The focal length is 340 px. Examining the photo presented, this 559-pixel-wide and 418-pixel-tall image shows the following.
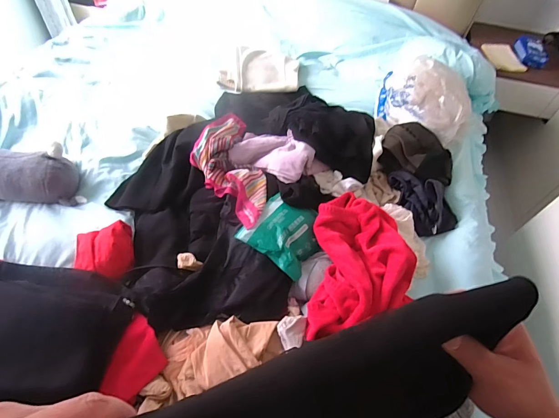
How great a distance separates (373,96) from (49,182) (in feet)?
3.580

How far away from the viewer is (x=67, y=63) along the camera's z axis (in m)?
1.257

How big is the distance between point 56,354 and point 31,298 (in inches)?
5.00

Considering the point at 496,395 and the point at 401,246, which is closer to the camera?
the point at 496,395

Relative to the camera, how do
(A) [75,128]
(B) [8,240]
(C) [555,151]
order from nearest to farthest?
1. (B) [8,240]
2. (A) [75,128]
3. (C) [555,151]

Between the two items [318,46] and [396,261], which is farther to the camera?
[318,46]

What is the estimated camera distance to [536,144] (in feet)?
5.813

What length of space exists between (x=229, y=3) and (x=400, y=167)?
3.632ft

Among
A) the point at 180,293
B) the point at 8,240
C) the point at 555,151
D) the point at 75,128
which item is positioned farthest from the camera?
the point at 555,151

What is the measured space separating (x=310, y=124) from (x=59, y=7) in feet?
5.860

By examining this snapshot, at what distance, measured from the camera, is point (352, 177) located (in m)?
0.988

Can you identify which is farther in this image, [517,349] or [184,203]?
[184,203]

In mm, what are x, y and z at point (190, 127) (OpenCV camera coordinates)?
(-270, -247, 1026)

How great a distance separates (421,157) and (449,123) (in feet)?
0.542

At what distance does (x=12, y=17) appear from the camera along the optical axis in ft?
5.952

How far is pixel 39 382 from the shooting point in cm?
60.7

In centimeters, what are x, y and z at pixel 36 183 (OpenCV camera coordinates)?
(-63.8, -6.6, 88.7)

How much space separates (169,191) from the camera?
3.070 feet

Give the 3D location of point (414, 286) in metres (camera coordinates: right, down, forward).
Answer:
(0.343, 0.199, 0.860)

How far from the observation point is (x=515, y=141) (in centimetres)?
188.0

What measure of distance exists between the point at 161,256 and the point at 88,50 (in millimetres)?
999

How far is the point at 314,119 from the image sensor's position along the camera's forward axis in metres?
0.999

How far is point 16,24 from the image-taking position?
183.8cm
